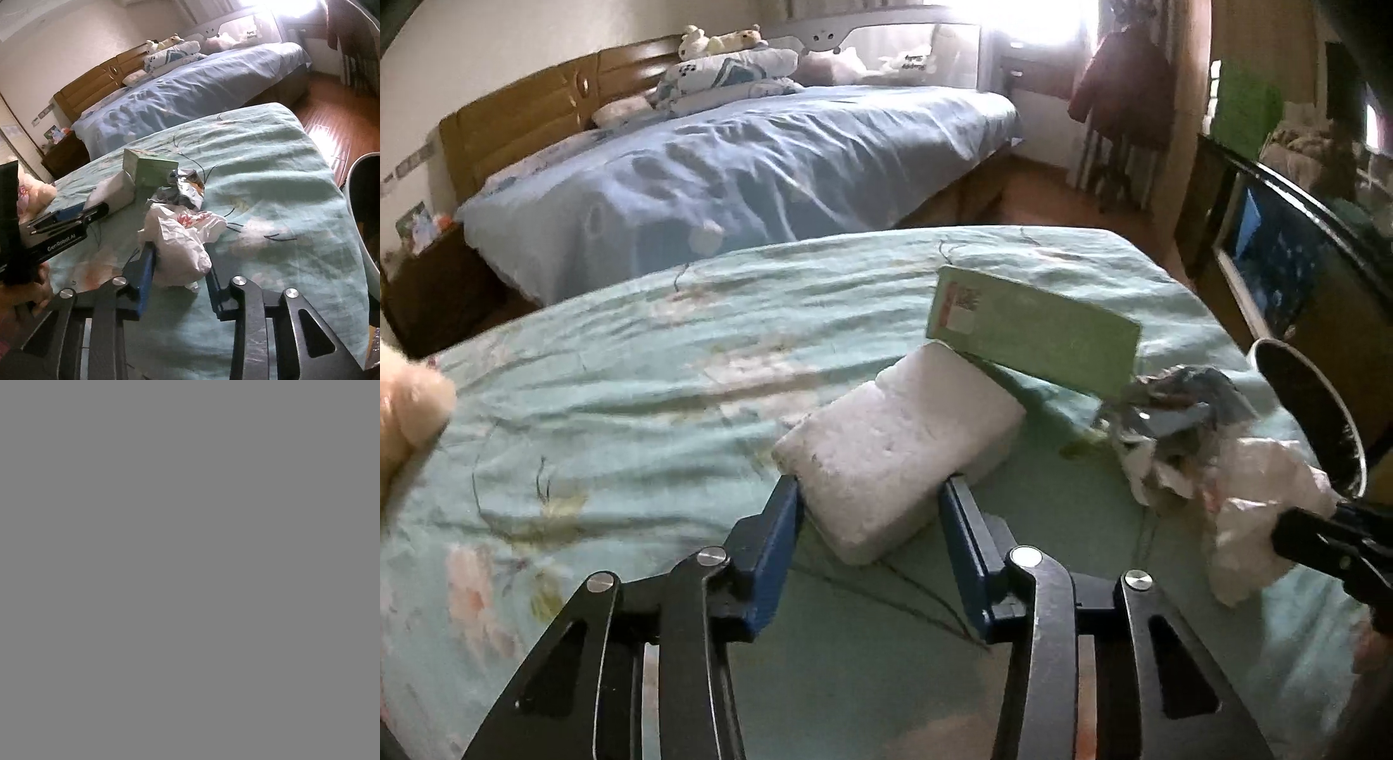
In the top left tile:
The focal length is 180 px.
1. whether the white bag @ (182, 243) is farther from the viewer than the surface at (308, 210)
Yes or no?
no
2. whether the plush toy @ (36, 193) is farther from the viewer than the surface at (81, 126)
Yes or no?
no
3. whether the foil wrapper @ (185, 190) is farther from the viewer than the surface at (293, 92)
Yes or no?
no
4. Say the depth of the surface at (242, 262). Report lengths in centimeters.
The surface at (242, 262) sits about 12.8 centimeters away.
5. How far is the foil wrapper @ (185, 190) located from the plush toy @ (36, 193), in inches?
I get 20.7 inches.
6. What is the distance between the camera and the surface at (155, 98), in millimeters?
It's about 541 millimeters away.
